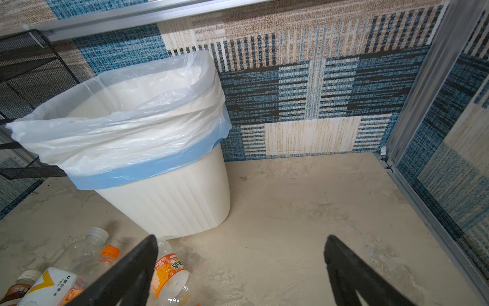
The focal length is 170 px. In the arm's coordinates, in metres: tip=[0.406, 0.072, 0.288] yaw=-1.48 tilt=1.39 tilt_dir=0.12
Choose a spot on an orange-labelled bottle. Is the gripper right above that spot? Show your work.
Orange-labelled bottle: pixel (169, 270)
Spot straight below the gripper: below the image
Error right in the image ≈ -0.155 m
Error up in the image ≈ 0.076 m
Image right, in the arm's axes = (cos(yaw), sin(yaw)) = (cos(-1.48), sin(-1.48)) = (0.091, -0.996)
Image up, in the arm's axes = (-sin(yaw), cos(yaw)) = (0.996, 0.091)
Move = error right × image right + error up × image up = -0.155 × (0.091, -0.996) + 0.076 × (0.996, 0.091) = (0.062, 0.161) m
New position = tip + move = (0.406, 0.072) + (0.062, 0.161) = (0.468, 0.233) m
Distance to move = √(0.062² + 0.161²) = 0.173 m
Lined up (within 0.02 m)? 0.173 ≥ 0.02, so no
